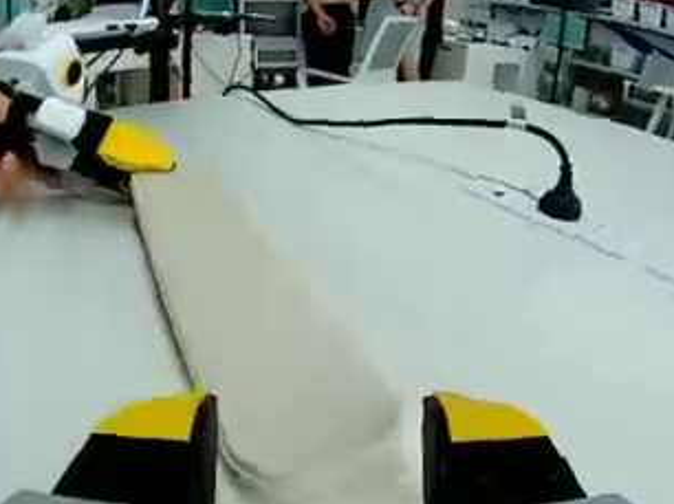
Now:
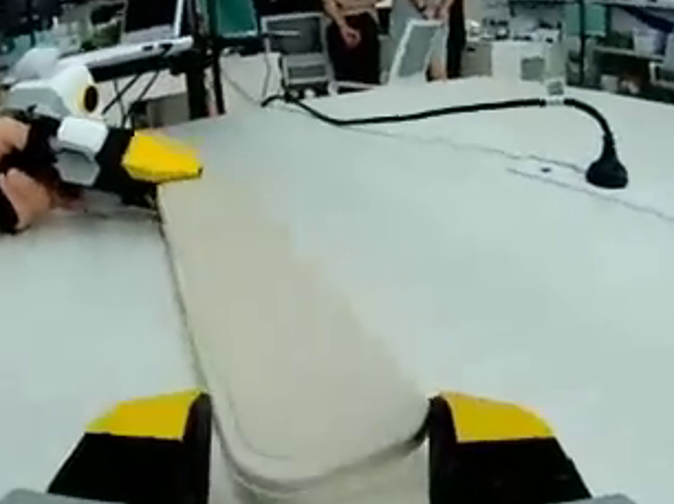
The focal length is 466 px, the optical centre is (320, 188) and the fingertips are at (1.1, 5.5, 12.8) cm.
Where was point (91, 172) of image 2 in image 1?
[68, 157]
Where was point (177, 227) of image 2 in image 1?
[152, 220]
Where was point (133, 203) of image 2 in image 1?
[105, 186]
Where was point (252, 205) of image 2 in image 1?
[221, 203]
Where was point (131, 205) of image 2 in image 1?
[103, 188]
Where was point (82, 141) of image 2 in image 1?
[61, 126]
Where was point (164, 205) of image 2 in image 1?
[138, 196]
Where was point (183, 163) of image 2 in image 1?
[158, 157]
